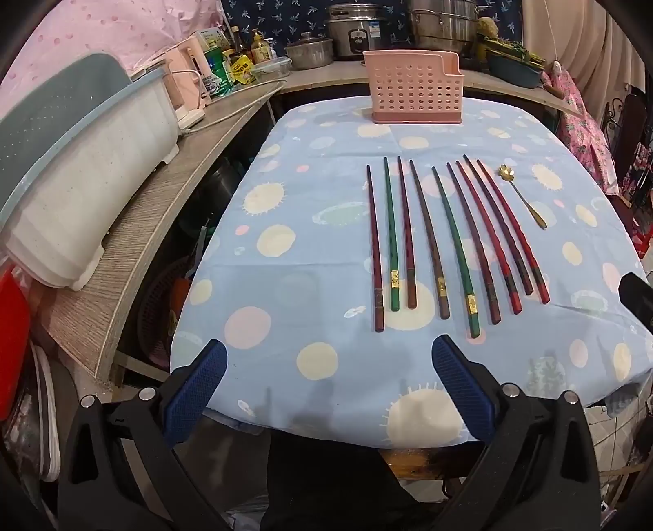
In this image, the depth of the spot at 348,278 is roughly 24 centimetres.
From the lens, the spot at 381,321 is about 21 centimetres away.
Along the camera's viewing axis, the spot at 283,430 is 18 centimetres out.
